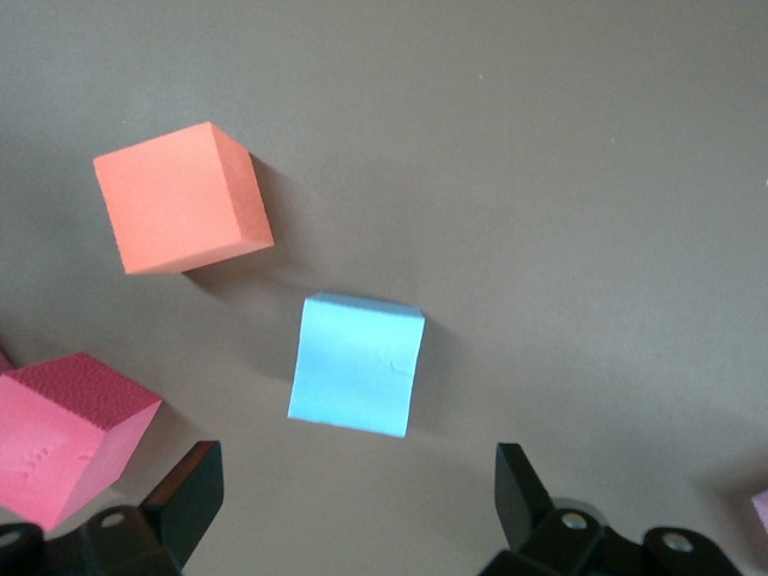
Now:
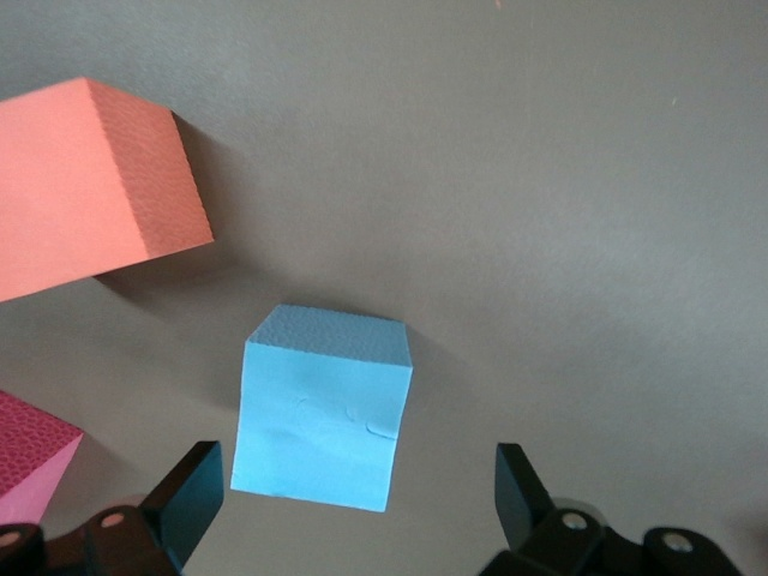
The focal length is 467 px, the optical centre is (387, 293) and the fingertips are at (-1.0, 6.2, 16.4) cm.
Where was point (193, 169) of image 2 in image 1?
[262, 193]
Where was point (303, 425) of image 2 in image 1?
[345, 365]
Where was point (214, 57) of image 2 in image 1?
[281, 115]
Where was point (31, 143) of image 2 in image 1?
[171, 163]
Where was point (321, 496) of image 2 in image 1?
[356, 422]
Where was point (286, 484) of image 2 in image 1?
[330, 412]
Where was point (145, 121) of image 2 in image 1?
[236, 155]
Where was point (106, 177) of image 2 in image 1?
[216, 185]
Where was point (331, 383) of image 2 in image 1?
[366, 332]
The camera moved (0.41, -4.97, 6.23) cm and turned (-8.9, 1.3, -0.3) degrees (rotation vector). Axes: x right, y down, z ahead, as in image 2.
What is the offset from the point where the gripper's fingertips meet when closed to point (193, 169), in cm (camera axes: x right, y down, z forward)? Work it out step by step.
Match in image 1: (262, 193)
Lens distortion: small
Corrected for the turn = (262, 193) rotated by (8.9, -1.3, 0.3) degrees = (245, 112)
Shift in y = 112 − 169 = -57 px
Pixels from centre = 112 − 293 = -181 px
Depth = (focal length × move down − pixels from centre × move ahead) / shift = (467 × (-4.97) − (-181) × 6.23) / (-57) = (-2320.99 − (-1127.63)) / (-57) = -1193.36 / (-57) = 20.9 cm
Right of the camera = (x − centre x) × depth / focal length = (193 − 387) × 20.9 / 467 = -8.7 cm
Down from the camera = (y − centre y) × depth / focal length = (169 − 293) × 20.9 / 467 = -5.5 cm
From the fingertips = (right, down, depth) − fingertips = (-8.7, -5.5, 20.9) − (-1.0, 6.2, 16.4) = (-7.7, -11.7, 4.5) cm
Would closing now pinch that exact spot? no
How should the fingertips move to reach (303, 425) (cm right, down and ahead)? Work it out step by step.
Match in image 1: (345, 365)
Lens distortion: small
Corrected for the turn = (345, 365) rotated by (8.9, -1.3, 0.3) degrees = (335, 292)
Shift in y = 292 − 425 = -133 px
Pixels from centre = 292 − 293 = -1 px
Depth = (focal length × move down − pixels from centre × move ahead) / shift = (467 × (-4.97) − (-1) × 6.23) / (-133) = (-2320.99 − (-6.23)) / (-133) = -2314.76 / (-133) = 17.4 cm
Right of the camera = (x − centre x) × depth / focal length = (303 − 387) × 17.4 / 467 = -3.1 cm
Down from the camera = (y − centre y) × depth / focal length = (425 − 293) × 17.4 / 467 = 4.9 cm
From the fingertips = (right, down, depth) − fingertips = (-3.1, 4.9, 17.4) − (-1.0, 6.2, 16.4) = (-2.1, -1.3, 1.0) cm
Would closing now pinch that exact spot? maybe
